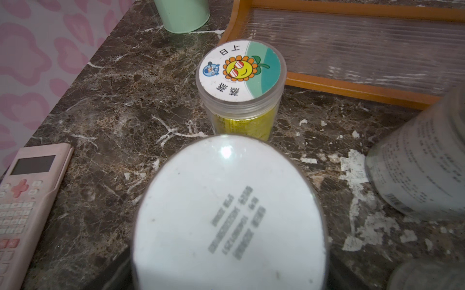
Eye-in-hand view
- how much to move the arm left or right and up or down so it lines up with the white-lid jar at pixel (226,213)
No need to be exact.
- You'd go 0 cm to the left and 3 cm up.
